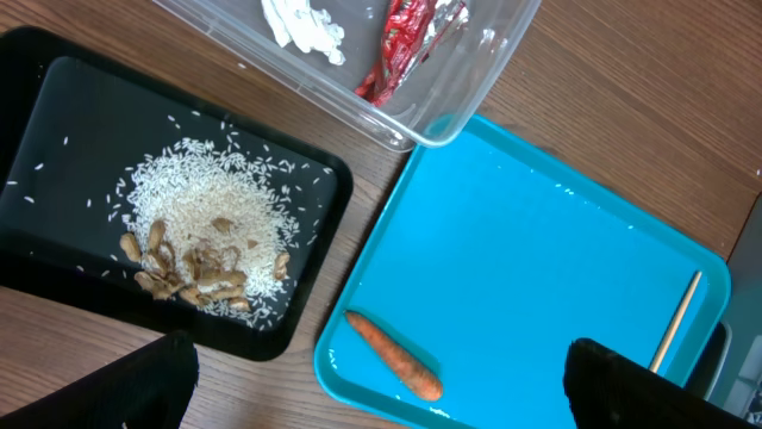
What side-to-side motion aligns the claw with the shallow black rectangular tray at (75, 97)? Answer in a sentence.
That's 249 mm left.

As viewed from the wrist camera, by how much is the shallow black rectangular tray at (75, 97) above or below the gripper's line? Answer in a sentence.
Shift 22 mm up to line up.

how far forward along the tool axis is the shallow black rectangular tray at (75, 97) relative to the finger tips
Tell me briefly.
The shallow black rectangular tray at (75, 97): 251 mm.

